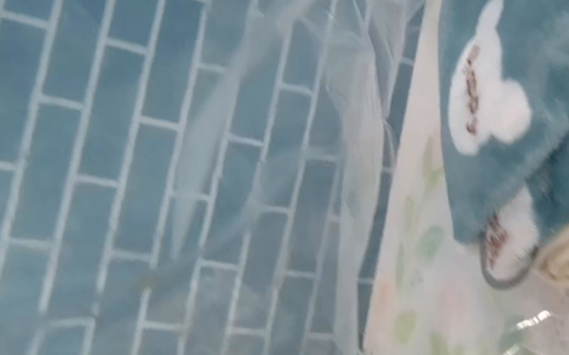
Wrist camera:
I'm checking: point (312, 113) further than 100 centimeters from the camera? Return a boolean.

false

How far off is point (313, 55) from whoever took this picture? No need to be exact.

55 centimeters

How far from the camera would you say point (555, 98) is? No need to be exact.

15 centimeters

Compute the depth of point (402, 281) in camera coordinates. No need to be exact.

43 centimeters

